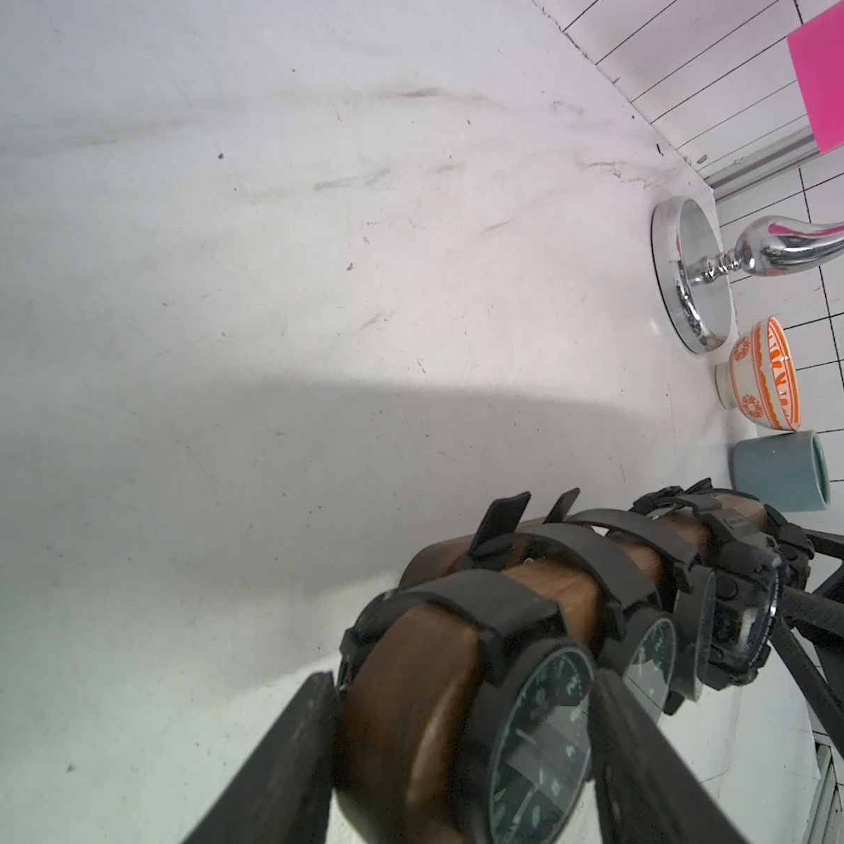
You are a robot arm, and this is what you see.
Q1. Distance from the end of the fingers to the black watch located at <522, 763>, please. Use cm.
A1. 1.7cm

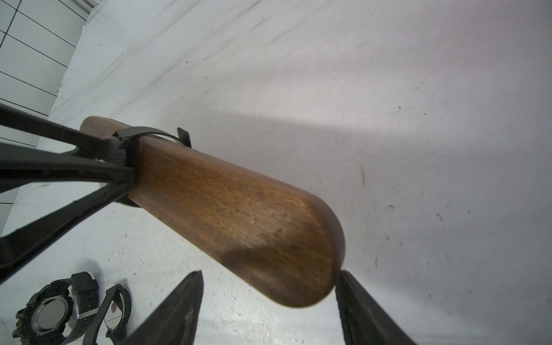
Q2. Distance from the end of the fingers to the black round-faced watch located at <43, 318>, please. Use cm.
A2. 34.0cm

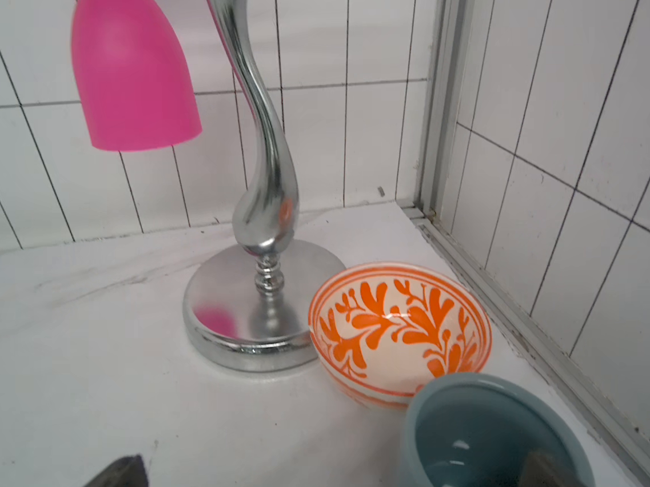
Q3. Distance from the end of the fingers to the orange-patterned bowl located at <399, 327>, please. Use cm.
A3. 19.8cm

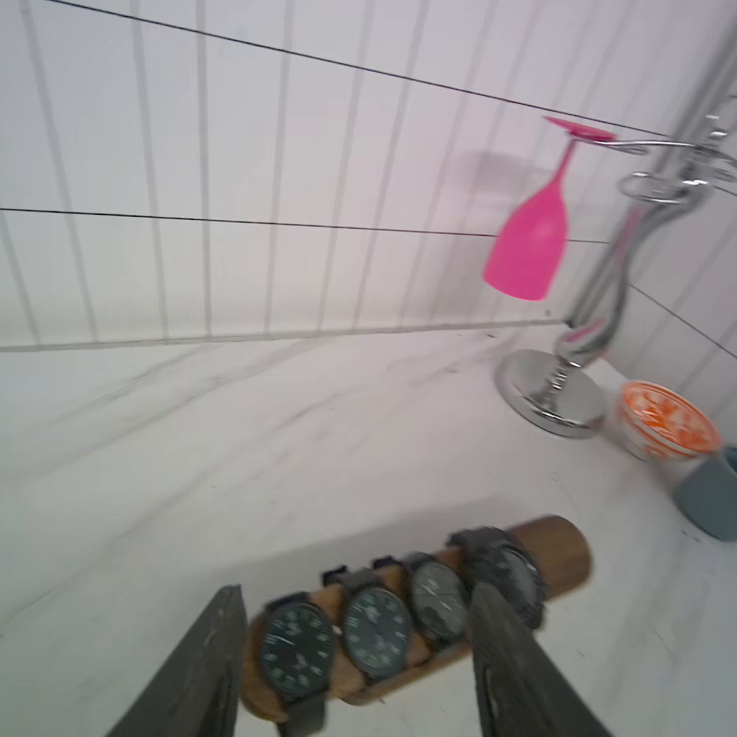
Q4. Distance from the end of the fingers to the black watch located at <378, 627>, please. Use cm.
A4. 14.9cm

